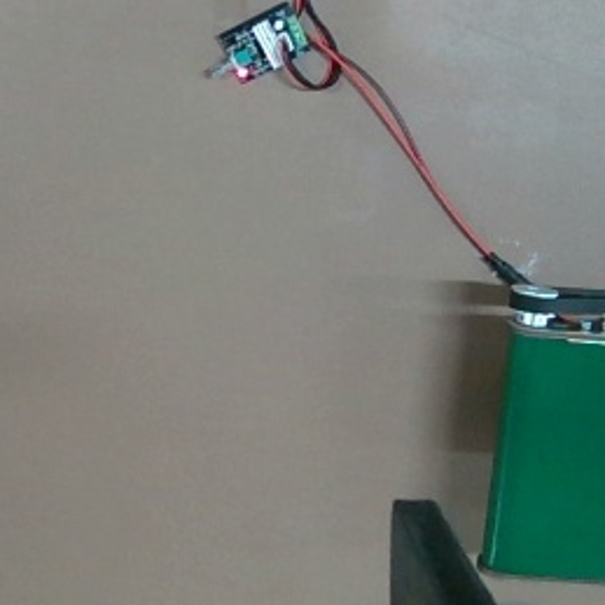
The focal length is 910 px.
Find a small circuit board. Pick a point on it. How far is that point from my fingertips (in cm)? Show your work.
Where the fingertips would meet: pixel (130, 525), depth ≈ 16.4 cm
Small circuit board: pixel (269, 38), depth ≈ 57.4 cm
Forward = object depth - fingertip depth = 57.4 - 16.4 = 41.0 cm
Right of the fingertips ≈ 6.2 cm
Down from the fingertips ≈ -15.4 cm
Straight-line distance = √(forward² + right² + down²) = √(41.0² + 6.2² + (-15.4)²) = 44.2 cm
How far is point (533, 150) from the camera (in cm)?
59.7
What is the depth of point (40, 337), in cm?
59.9
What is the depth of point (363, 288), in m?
0.603
